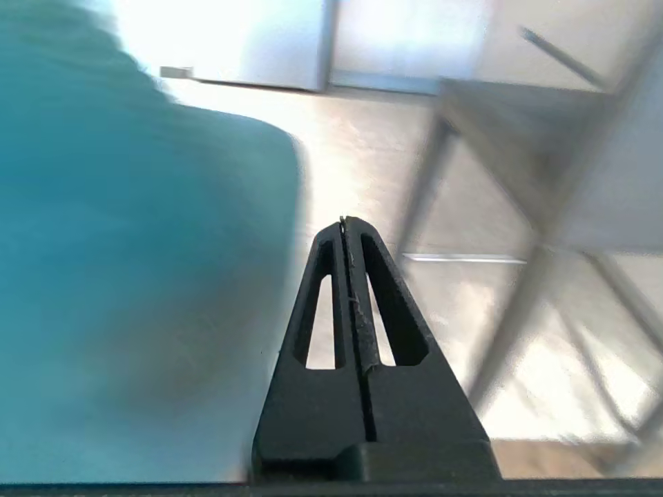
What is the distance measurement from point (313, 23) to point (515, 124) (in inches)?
66.80

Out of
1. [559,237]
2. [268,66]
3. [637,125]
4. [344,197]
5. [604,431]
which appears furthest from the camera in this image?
[268,66]

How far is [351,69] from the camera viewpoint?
2.346m

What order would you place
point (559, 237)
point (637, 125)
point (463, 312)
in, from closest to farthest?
point (637, 125), point (559, 237), point (463, 312)

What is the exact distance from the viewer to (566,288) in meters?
1.345

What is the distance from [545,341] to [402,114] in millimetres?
1377

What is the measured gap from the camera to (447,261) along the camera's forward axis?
1.388 metres

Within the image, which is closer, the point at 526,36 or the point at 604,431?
the point at 604,431

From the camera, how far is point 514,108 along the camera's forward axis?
733 mm

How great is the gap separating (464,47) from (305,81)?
2.727ft

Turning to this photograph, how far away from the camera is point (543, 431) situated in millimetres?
970

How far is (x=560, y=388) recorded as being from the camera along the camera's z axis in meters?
1.064

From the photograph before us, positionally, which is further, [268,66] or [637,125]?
[268,66]

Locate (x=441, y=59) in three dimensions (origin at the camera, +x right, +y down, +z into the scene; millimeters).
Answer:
(567, -983, 2338)

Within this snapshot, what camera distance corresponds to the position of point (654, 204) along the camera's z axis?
490 millimetres

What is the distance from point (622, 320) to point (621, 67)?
1101 mm

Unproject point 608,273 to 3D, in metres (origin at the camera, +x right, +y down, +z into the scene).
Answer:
(0.844, 0.077, 1.398)

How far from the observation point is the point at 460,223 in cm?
156.3

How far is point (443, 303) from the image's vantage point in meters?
1.240

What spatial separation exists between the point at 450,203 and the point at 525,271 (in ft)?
3.721

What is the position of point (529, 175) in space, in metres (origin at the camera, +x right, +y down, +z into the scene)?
(0.237, -0.088, 0.548)

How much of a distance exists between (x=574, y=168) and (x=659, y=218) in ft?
0.432

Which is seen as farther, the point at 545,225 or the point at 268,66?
the point at 268,66
